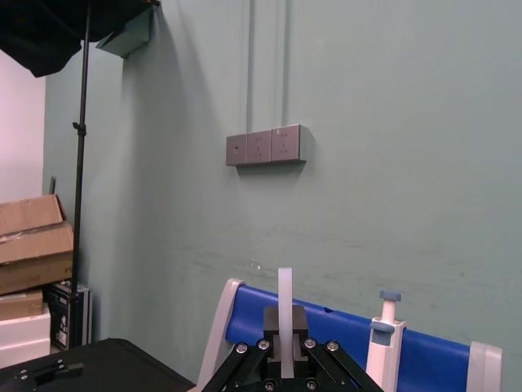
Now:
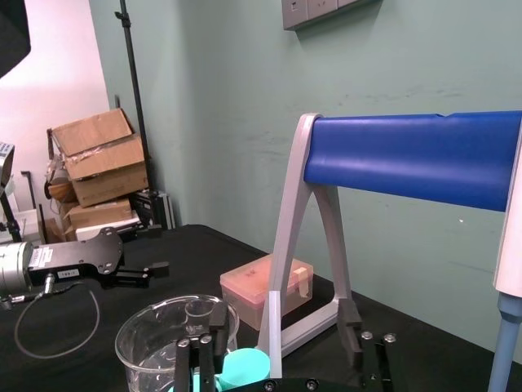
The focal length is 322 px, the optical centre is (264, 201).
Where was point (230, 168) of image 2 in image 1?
[162, 273]
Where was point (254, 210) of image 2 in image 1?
[181, 319]
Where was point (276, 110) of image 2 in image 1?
[213, 228]
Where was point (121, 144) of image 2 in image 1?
[48, 231]
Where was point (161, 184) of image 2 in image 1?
[84, 277]
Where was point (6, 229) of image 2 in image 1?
out of view
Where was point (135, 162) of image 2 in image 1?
[60, 251]
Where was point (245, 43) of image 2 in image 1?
[192, 165]
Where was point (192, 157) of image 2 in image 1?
[124, 255]
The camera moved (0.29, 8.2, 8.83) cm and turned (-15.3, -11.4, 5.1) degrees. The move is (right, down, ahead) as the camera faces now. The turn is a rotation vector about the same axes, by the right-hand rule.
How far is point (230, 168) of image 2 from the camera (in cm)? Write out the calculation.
Match in image 1: (162, 273)
Lens distortion: small
Without the rotation = (162, 273) rotated by (15.3, 11.4, -5.1) degrees = (234, 190)
Disparity in y = 190 - 168 = 22 px
Pixels from centre = 190 - 201 = -11 px
Depth = (focal length · move down - pixels from centre · move ahead) / disparity = (322 · 8.2 - (-11) · 8.83) / 22 = (2640.4 - (-97.13)) / 22 = 2737.53 / 22 = 124.4 cm
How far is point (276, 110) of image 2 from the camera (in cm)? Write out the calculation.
Match in image 1: (213, 228)
Lens distortion: small
Without the rotation = (213, 228) rotated by (15.3, 11.4, -5.1) degrees = (276, 143)
Disparity in y = 143 - 110 = 33 px
Pixels from centre = 143 - 201 = -58 px
Depth = (focal length · move down - pixels from centre · move ahead) / disparity = (322 · 8.2 - (-58) · 8.83) / 33 = (2640.4 - (-512.14)) / 33 = 3152.54 / 33 = 95.5 cm
